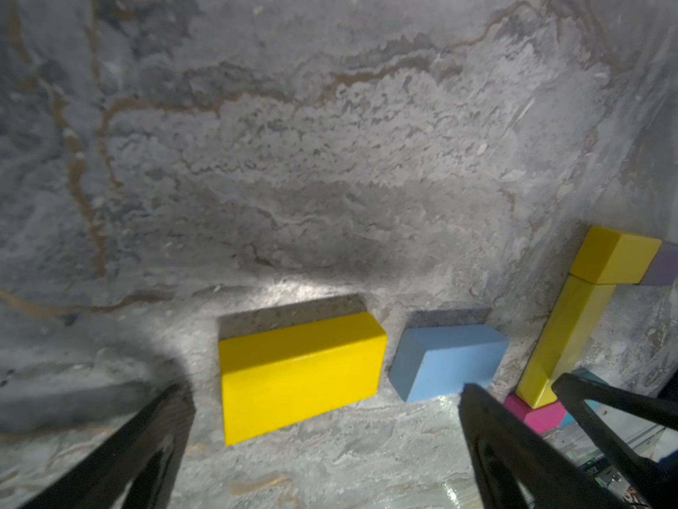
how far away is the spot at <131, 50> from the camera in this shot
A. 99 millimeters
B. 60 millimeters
B

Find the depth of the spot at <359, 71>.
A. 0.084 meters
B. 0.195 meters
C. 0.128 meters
A

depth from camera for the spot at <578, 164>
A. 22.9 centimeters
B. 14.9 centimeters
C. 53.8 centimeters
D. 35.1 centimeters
B

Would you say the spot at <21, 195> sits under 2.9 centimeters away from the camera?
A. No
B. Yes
A

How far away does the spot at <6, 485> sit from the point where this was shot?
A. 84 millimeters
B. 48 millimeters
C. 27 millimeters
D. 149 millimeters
A

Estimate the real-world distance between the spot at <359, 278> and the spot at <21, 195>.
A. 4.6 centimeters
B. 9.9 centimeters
B

